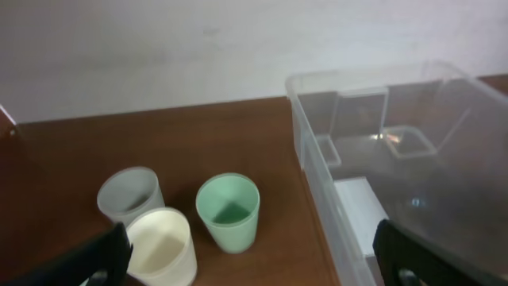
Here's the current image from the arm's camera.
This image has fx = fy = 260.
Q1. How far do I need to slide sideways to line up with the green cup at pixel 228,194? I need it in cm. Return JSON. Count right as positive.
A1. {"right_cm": -3.7}

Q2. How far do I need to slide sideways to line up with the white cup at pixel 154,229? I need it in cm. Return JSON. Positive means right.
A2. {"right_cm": -12.2}

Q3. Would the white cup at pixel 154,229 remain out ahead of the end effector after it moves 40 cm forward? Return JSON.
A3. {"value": false}

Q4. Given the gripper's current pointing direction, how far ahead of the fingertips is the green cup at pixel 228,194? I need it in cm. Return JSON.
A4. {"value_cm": 21.9}

